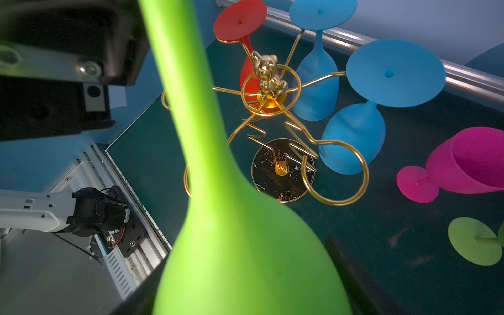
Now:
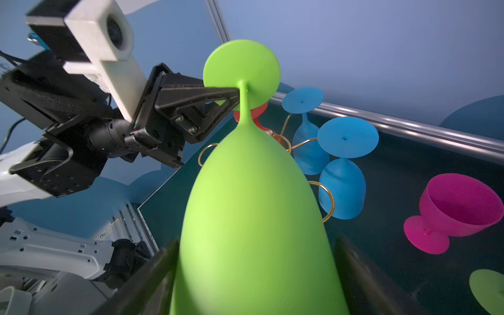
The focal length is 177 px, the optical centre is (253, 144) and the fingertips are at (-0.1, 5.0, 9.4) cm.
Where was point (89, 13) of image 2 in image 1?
out of view
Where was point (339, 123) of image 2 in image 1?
[381, 51]
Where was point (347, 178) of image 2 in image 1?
[366, 129]
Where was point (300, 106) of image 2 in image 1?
[318, 20]
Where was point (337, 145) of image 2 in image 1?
[377, 85]
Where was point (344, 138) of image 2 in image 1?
[387, 75]
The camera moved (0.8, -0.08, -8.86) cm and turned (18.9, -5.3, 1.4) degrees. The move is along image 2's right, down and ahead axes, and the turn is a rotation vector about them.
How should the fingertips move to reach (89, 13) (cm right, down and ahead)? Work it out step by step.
Match in image 1: out of view, so can't triangulate
Estimated depth ≈ 10.8 cm
Right of the camera ≈ -10.0 cm
Down from the camera ≈ -7.5 cm
Offset = (right, down, depth) - fingertips = (-10.0, -7.5, 10.8) - (-0.1, 5.0, 9.4) = (-9.9, -12.5, 1.4) cm
Between the fingers? no
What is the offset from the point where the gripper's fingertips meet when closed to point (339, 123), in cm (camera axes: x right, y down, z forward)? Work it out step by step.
Match in image 1: (381, 51)
Lens distortion: small
Without the rotation = (381, 51) rotated by (-18.9, 5.3, -1.4) degrees = (390, 110)
Parallax in x = 390 - 339 = 51 px
Pixels from centre = 390 - 253 = 137 px
Depth = (focal length · move right - pixels from centre · move ahead) / parallax = (177 · 0.8 - 137 · (-8.86)) / 51 = (141.6 - (-1213.82)) / 51 = 1355.42 / 51 = 26.6 cm
Right of the camera ≈ 12.8 cm
Down from the camera ≈ -3.0 cm
Offset = (right, down, depth) - fingertips = (12.8, -3.0, 26.6) - (-0.1, 5.0, 9.4) = (12.9, -8.0, 17.2) cm
Between the fingers? no
